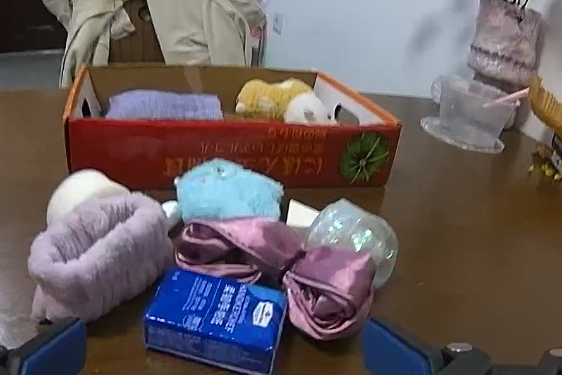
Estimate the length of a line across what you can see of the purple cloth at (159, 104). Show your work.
Actual size ≈ 13.5 cm
Endpoints: (109, 104), (221, 105)
Apparent size = √((221 - 109)² + (105 - 104)²) = 112 px
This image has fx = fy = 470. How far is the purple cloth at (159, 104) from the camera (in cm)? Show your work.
Depth = focal length · actual size / apparent size = 470 · 13.5 / 112 = 56.7 cm
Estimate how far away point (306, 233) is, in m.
0.31
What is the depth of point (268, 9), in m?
2.07
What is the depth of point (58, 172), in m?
0.45
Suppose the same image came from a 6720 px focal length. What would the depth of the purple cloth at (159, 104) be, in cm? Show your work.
Depth = focal length · actual size / apparent size = 6720 · 13.5 / 112 = 810.0 cm
